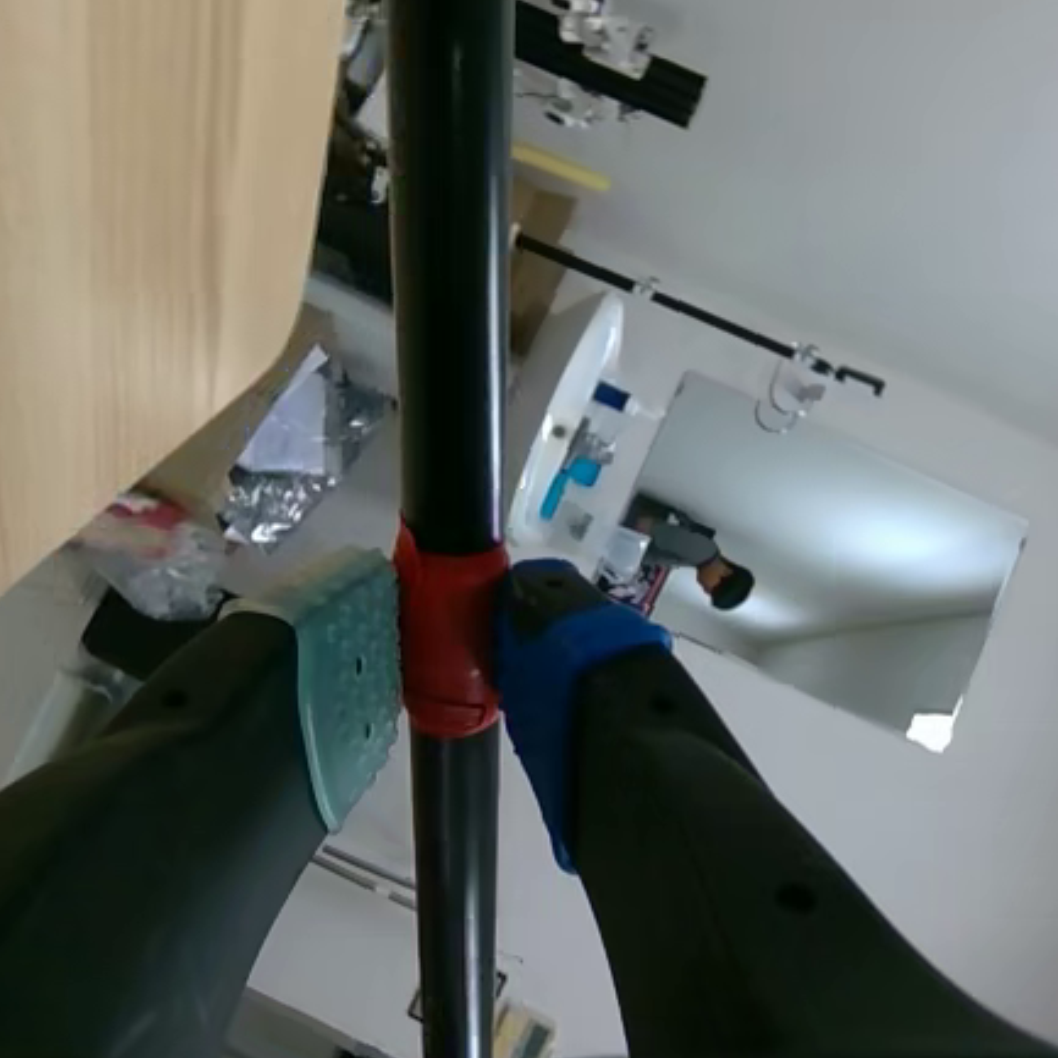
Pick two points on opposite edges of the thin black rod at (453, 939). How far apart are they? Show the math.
Real size ≈ 1.1 cm
Endpoints: (419, 939), (492, 939)
Size in pixels = 492 - 419 = 73 px
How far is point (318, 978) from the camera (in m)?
2.348
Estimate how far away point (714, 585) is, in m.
2.441
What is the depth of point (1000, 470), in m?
2.377
